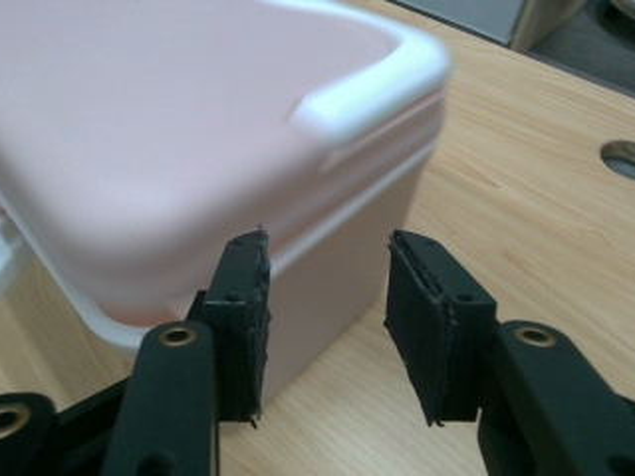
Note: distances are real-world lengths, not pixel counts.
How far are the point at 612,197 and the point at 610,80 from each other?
140.3 centimetres

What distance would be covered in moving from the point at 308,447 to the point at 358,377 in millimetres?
46

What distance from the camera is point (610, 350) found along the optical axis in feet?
0.852

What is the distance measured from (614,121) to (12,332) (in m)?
0.493

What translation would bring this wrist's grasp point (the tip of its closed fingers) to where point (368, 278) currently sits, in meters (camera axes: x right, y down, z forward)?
(0.024, 0.015, 0.118)

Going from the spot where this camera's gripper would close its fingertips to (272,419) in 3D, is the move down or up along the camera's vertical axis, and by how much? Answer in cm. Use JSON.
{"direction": "down", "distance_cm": 9.1}

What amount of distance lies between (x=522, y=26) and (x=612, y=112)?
1223 mm

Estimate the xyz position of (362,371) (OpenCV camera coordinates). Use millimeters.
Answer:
(25, 76, 247)

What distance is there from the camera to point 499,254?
0.984ft

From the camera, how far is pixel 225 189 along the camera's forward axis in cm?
12.8

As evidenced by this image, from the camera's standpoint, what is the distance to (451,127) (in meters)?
0.381

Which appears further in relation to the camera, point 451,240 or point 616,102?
point 616,102

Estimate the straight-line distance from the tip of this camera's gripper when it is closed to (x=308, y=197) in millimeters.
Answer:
40

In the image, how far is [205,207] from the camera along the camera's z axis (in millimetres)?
125

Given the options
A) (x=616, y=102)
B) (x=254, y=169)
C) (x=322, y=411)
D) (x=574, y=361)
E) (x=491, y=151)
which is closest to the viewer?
(x=574, y=361)

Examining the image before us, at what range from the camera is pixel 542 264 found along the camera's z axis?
29.5 cm

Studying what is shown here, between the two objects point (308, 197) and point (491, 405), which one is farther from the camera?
point (308, 197)

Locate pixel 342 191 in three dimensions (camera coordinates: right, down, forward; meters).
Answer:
(0.009, -0.017, 0.157)

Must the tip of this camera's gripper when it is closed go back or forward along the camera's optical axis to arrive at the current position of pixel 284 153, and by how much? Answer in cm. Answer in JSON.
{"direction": "forward", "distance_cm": 2.5}

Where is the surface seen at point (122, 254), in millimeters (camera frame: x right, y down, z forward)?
(-55, 5, 118)

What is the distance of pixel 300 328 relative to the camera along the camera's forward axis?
7.92 inches

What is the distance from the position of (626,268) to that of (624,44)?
5.520ft

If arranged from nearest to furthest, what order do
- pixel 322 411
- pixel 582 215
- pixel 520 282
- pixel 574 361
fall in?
pixel 574 361 → pixel 322 411 → pixel 520 282 → pixel 582 215

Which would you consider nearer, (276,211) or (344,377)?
(276,211)

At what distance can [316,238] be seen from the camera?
155 mm

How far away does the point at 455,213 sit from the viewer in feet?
1.057

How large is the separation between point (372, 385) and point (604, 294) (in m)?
0.163
